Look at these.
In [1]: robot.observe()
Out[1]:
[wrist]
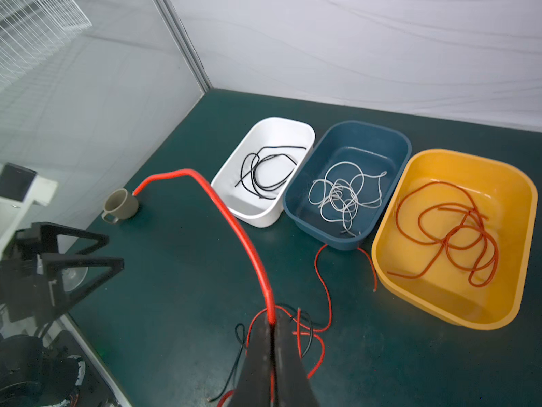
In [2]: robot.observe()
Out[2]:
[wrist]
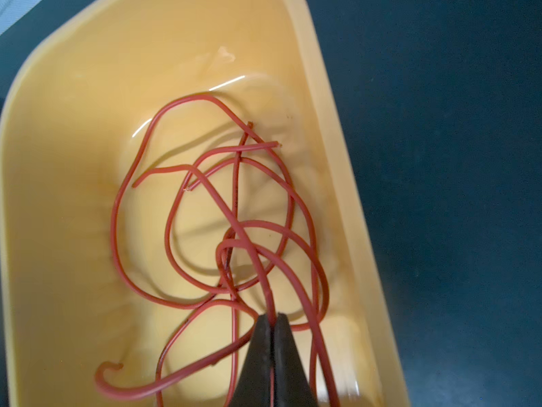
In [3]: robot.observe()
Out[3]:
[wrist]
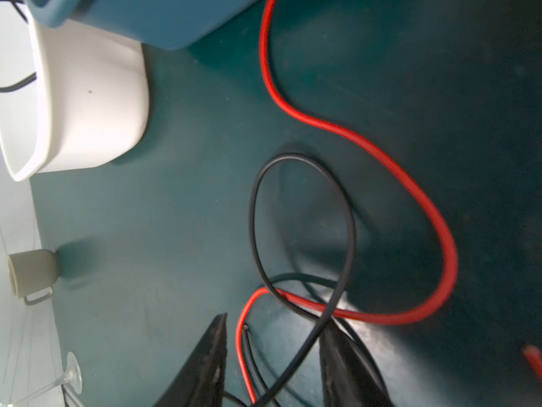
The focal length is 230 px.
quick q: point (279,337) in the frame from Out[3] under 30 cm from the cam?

yes

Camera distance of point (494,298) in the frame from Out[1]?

30.3 cm

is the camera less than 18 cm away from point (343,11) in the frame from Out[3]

yes

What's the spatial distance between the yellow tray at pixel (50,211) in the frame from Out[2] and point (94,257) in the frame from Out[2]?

3.4 cm

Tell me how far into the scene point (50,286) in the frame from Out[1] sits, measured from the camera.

24.2 cm

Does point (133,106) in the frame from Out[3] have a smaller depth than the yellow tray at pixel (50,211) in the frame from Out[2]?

no

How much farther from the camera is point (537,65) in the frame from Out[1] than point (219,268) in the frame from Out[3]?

21.6 cm

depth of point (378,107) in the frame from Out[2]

12.1 cm

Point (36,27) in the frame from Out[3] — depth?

11.4 cm

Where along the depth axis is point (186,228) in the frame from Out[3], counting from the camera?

17.4 cm

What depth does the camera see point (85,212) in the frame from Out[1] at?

65.2 cm

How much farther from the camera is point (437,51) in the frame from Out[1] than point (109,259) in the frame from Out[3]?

15.3 cm

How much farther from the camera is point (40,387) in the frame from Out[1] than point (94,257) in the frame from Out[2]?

19.9 cm

